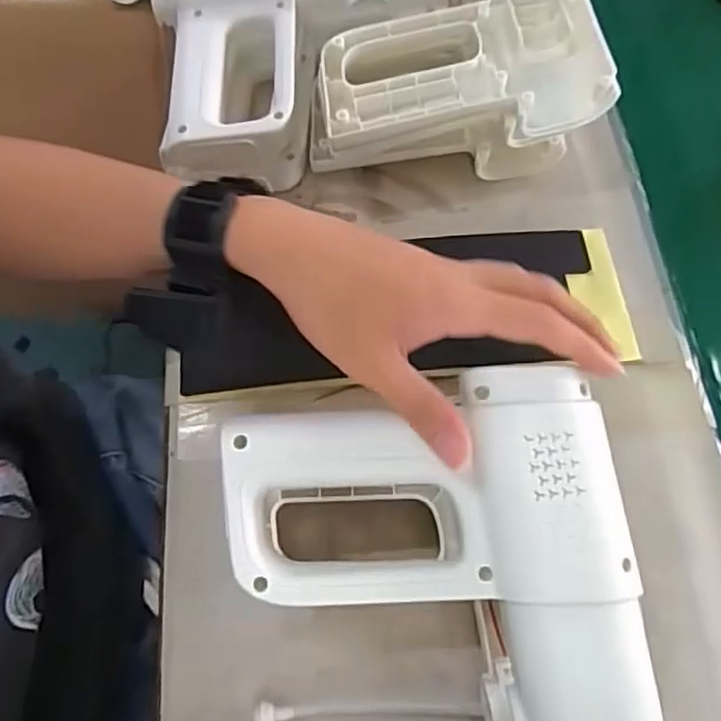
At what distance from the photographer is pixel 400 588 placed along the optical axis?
30.9 cm

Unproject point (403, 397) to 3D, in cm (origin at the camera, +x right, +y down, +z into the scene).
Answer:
(1.8, 1.4, 30.7)

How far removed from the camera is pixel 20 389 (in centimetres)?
46.2

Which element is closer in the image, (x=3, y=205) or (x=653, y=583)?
(x=3, y=205)

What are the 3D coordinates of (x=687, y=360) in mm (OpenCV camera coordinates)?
(209, -4, 439)

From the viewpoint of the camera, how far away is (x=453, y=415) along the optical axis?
0.992 ft

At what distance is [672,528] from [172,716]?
30.3 centimetres

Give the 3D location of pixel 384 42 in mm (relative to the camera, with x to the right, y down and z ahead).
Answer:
(15, -217, 420)

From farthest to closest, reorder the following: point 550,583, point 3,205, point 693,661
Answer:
point 693,661 → point 3,205 → point 550,583

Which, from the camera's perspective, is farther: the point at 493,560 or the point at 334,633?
the point at 334,633

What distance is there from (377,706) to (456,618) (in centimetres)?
6.3

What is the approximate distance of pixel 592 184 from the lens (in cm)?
48.3

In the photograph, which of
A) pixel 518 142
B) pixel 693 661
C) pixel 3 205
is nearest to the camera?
pixel 3 205

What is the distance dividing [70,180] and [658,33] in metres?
0.606

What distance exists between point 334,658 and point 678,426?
0.818 feet

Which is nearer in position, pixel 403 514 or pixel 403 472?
pixel 403 472

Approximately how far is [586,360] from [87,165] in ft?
0.922

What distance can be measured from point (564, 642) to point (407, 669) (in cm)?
12.6

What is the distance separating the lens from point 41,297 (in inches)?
17.37

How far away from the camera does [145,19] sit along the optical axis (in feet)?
1.737

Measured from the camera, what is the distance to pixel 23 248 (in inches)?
14.11

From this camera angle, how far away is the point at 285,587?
307mm

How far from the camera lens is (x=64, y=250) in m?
0.359
